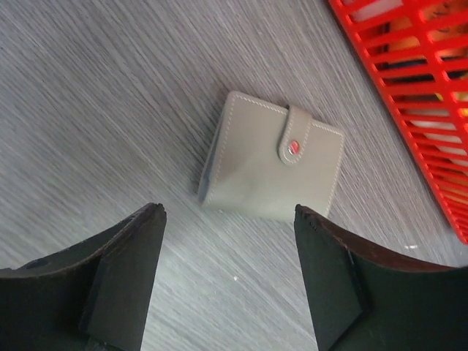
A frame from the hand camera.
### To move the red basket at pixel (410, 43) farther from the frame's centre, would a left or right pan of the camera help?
Left

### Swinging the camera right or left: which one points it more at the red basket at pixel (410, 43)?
Right

